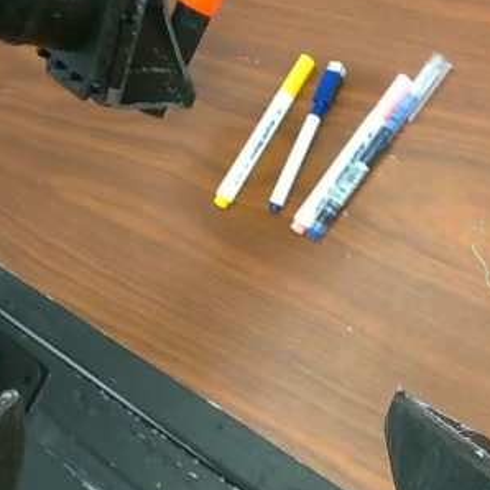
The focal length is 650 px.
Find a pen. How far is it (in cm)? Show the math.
Pixel: (303, 68)
Edge pixels: (218, 206), (310, 56)
Size in the image = √((310 − 218)² + (206 − 56)²) = 176 px
Physical size ≈ 12.4 cm
Depth = focal length × physical size ÷ size in the image = 650 × 12.4 ÷ 176 = 45.8 cm
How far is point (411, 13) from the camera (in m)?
0.437
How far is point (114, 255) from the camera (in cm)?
51.1
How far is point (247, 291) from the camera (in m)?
0.450
